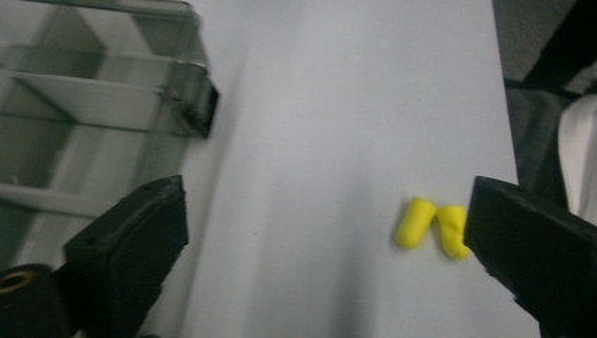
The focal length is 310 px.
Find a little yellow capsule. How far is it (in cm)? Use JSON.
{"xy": [421, 210], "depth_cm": 14.2}
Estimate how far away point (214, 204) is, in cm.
15.3
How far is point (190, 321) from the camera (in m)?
0.135
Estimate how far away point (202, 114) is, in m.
0.146
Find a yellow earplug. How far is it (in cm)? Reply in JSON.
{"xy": [451, 214], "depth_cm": 14.3}
